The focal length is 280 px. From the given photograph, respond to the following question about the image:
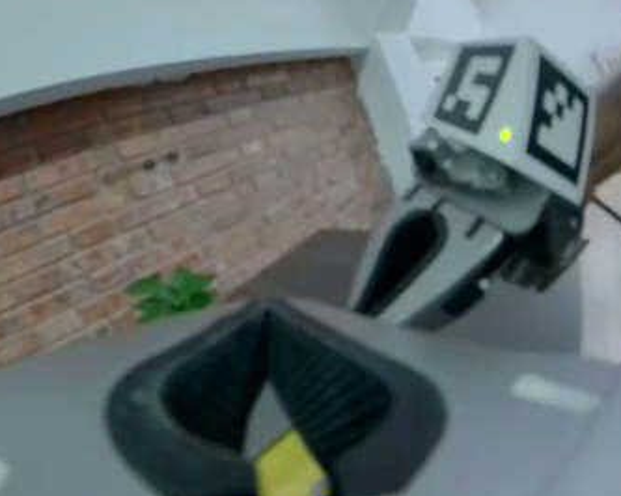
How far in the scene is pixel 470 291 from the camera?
0.505 feet

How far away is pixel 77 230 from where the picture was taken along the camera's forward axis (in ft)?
1.83

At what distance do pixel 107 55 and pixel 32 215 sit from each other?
42.5cm

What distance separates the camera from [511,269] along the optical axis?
172 mm

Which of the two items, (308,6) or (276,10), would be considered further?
(308,6)

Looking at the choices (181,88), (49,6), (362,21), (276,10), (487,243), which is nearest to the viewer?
(487,243)

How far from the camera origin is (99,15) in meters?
0.40

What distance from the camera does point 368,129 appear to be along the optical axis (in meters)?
1.37

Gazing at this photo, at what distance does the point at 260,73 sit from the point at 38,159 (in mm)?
779

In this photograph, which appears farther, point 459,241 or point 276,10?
point 276,10

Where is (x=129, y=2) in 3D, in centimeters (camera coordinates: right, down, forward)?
(-44.9, -59.3, 44.0)

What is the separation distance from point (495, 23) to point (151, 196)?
6432mm

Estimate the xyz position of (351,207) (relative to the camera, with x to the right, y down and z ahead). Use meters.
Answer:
(0.183, -0.172, 1.264)

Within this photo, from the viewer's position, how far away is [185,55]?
56.7 centimetres

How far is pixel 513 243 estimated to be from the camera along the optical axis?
0.15m

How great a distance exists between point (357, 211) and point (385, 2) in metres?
0.99

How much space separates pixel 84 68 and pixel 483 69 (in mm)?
711

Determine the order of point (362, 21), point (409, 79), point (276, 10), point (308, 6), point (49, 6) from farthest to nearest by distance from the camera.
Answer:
1. point (409, 79)
2. point (362, 21)
3. point (308, 6)
4. point (276, 10)
5. point (49, 6)

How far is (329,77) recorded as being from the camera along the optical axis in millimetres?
1151

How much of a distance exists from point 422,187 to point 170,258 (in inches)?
27.67

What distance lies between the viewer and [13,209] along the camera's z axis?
44.7 cm

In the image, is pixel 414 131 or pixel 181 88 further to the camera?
pixel 414 131

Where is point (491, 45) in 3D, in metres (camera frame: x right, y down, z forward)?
(0.116, -0.111, 0.131)
